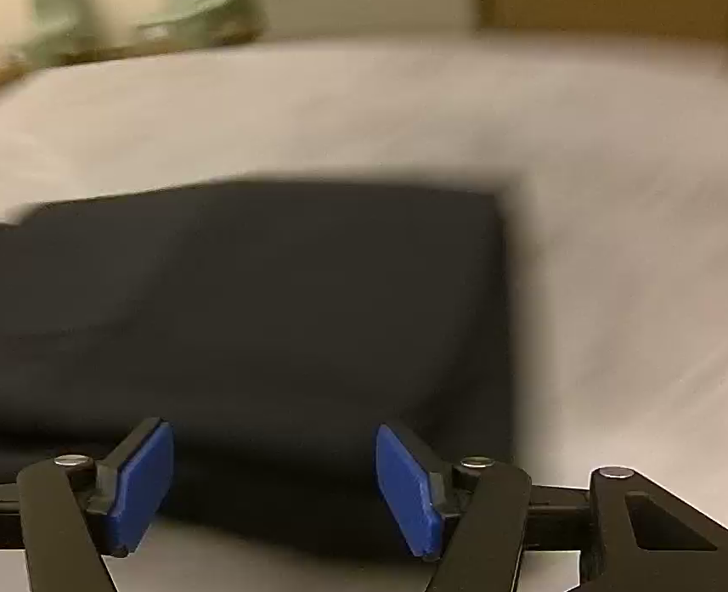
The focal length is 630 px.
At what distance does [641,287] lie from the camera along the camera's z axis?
277mm

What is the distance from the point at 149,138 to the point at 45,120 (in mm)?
202

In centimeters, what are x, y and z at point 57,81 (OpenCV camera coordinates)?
(-38.3, -27.7, 71.0)

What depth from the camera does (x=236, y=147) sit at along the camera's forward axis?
447mm

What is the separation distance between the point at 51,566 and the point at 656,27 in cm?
150.3

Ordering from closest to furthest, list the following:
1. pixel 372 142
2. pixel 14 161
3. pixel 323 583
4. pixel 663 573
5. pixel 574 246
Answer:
pixel 663 573
pixel 323 583
pixel 574 246
pixel 372 142
pixel 14 161

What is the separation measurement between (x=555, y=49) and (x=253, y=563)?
0.49 metres

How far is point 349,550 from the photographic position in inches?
7.11

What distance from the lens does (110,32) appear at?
2.27 metres

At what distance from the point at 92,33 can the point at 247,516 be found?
8.632ft

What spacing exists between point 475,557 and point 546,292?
0.741 feet

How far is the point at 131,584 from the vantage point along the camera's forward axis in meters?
0.19

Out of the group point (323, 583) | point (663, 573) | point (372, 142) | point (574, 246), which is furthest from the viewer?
point (372, 142)

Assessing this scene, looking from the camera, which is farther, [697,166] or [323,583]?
[697,166]

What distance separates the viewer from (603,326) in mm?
262

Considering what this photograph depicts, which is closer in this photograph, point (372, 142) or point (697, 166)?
point (697, 166)

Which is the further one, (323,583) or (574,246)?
(574,246)

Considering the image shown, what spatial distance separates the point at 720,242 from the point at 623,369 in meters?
0.11

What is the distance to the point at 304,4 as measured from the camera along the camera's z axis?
5.126 feet

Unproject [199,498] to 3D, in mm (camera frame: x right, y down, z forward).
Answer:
(-53, 67, 198)

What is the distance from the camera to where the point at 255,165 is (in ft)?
1.38

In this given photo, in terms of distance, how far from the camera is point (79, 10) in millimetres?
2244

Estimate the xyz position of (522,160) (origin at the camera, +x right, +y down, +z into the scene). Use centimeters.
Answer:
(9.8, -8.1, 37.5)
